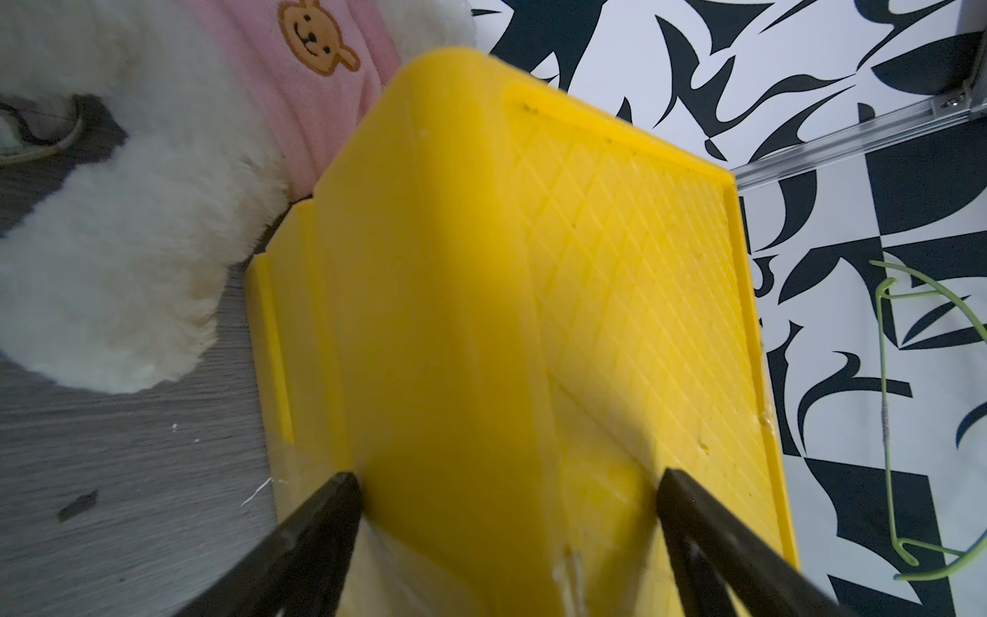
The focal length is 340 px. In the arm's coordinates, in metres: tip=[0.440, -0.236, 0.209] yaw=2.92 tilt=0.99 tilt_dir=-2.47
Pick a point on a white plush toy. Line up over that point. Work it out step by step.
White plush toy: pixel (238, 88)
Going straight down, the gripper lands at: (503, 491)
Offset right in the image ~ -0.070 m
Offset up in the image ~ 0.151 m
Image right, in the arm's axes = (cos(yaw), sin(yaw)) = (cos(2.92), sin(2.92)) = (-0.976, 0.220)
Image up, in the arm's axes = (-sin(yaw), cos(yaw)) = (-0.220, -0.976)
Move = offset right * image right + offset up * image up = -0.070 * (-0.976, 0.220) + 0.151 * (-0.220, -0.976) = (0.035, -0.163) m
New position = tip + move = (0.440, -0.236) + (0.035, -0.163) = (0.475, -0.399) m
Distance to move = sqrt(0.035**2 + (-0.163)**2) = 0.167 m
Lined up before moving (within 0.02 m)? 0.167 >= 0.02, so no
